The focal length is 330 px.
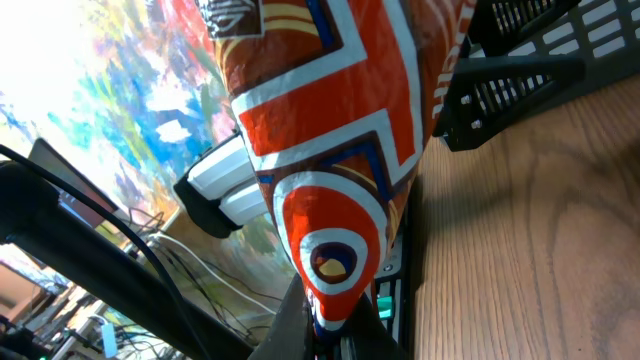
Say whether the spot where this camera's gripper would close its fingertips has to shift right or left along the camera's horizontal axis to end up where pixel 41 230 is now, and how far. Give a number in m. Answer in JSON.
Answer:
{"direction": "left", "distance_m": 0.134}

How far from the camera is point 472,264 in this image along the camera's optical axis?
1.085ft

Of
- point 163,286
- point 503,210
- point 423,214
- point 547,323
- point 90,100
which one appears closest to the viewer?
point 163,286

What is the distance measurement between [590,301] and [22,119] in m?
1.94

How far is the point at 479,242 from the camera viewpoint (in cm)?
34.5

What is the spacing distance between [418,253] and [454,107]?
8.84 inches

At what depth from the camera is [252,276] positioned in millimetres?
1620

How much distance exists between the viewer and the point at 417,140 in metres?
0.07

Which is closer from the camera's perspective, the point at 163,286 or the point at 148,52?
the point at 163,286

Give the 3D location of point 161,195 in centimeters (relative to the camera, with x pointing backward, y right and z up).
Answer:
(-148.5, -71.4, -7.8)

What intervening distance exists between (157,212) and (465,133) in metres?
1.62

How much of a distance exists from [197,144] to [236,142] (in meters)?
0.89

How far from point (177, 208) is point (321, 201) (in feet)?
5.22

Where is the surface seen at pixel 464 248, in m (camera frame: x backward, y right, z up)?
(-0.351, 0.161, -0.076)

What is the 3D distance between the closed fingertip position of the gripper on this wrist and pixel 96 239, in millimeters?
140

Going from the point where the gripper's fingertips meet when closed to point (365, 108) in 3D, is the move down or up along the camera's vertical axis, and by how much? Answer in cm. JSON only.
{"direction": "up", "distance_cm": 4.8}

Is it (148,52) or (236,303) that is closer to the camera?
(148,52)

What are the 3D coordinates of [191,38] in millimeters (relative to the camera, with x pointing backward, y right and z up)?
(-973, -379, 423)

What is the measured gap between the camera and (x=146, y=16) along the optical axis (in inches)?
38.19

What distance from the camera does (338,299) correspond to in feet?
0.22

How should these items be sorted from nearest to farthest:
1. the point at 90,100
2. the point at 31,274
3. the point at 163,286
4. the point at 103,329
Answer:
the point at 163,286 → the point at 103,329 → the point at 90,100 → the point at 31,274

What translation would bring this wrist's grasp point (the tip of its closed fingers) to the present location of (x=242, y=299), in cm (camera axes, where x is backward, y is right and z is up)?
(-142.0, -34.8, -53.2)

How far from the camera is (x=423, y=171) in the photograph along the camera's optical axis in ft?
1.66

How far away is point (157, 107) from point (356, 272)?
1285 millimetres

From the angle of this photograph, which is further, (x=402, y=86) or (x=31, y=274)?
(x=31, y=274)

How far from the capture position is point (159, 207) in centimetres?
155.0

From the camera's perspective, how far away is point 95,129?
1332mm
